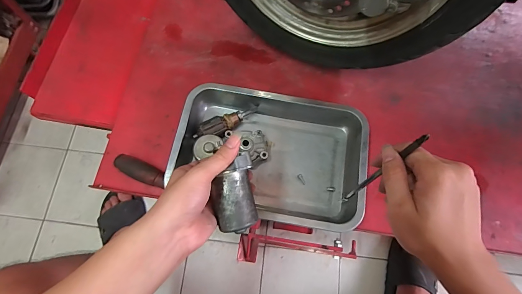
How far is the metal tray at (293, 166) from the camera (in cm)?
50.0
